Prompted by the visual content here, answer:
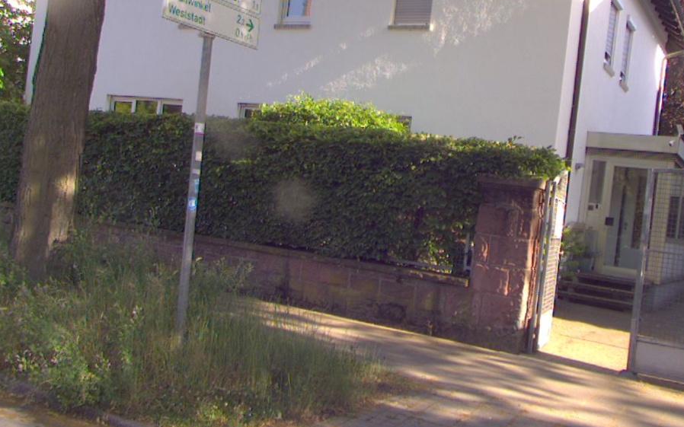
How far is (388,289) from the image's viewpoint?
8543 mm

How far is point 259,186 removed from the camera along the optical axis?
31.1 ft

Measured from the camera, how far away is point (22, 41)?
22284mm

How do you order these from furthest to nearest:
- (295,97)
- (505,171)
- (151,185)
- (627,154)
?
(295,97) → (627,154) → (151,185) → (505,171)

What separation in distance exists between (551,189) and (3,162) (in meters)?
8.64

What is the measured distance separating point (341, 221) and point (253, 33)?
329cm

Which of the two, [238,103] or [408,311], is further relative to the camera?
[238,103]

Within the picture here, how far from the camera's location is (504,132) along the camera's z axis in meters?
13.1

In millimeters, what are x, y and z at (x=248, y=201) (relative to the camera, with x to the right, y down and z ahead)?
(-1167, -153, 9565)

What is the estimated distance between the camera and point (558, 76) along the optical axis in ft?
41.5

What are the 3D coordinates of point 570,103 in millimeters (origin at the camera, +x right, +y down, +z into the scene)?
(4077, -1892, 13156)

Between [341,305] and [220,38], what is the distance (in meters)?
4.00

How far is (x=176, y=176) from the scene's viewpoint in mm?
10109

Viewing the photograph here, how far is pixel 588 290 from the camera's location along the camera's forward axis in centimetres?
1333

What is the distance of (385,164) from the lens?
8.59m

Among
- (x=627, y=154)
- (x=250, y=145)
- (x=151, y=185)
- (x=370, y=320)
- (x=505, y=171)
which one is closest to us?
(x=505, y=171)

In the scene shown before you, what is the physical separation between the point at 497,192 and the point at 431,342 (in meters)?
1.67

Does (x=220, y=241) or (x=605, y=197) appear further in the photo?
(x=605, y=197)

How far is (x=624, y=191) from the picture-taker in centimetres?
1592

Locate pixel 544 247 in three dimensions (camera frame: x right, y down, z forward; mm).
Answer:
(2137, 346, 7826)

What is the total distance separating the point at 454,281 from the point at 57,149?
13.6 feet

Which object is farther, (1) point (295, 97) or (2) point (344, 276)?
(1) point (295, 97)

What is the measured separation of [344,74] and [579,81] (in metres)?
4.50
